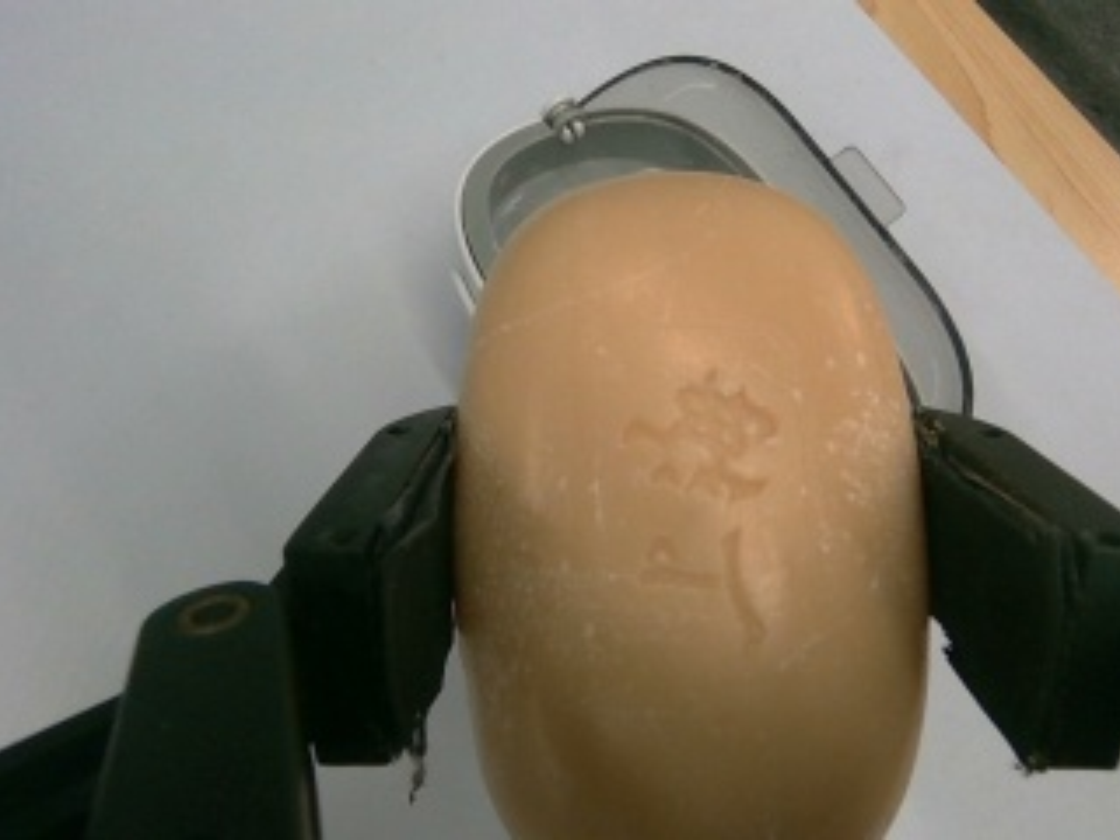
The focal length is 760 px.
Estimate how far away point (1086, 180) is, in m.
0.280
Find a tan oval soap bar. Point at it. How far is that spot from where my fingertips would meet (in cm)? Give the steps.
Where the fingertips would meet: pixel (682, 463), depth ≈ 11.2 cm
Tan oval soap bar: pixel (691, 565), depth ≈ 7.5 cm
Ahead = object depth − fingertip depth = 7.5 − 11.2 = -3.7 cm
Right of the fingertips ≈ -0.2 cm
Down from the fingertips ≈ 0.8 cm
Straight-line distance = √(ahead² + right² + down²) = √((-3.7)² + (-0.2)² + 0.8²) = 3.8 cm
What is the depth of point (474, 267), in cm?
16.3
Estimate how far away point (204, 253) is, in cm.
21.9
